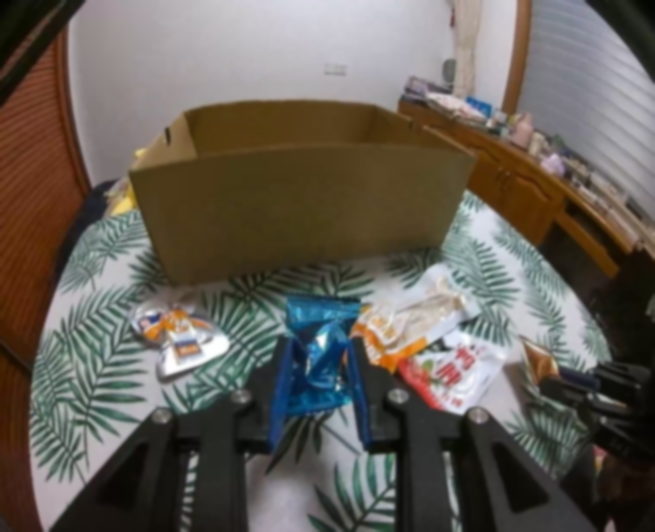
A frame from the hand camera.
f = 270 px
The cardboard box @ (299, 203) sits 20 centimeters from the camera.
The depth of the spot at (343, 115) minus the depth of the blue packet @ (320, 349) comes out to 26 centimeters.
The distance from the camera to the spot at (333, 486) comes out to 12 centimeters.
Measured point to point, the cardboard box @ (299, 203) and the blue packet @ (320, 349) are 12 centimeters apart.
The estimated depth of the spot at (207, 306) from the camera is 21 centimeters.
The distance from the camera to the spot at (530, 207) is 109 centimeters.
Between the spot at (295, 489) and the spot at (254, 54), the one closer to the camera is the spot at (295, 489).
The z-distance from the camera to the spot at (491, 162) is 127 centimeters.
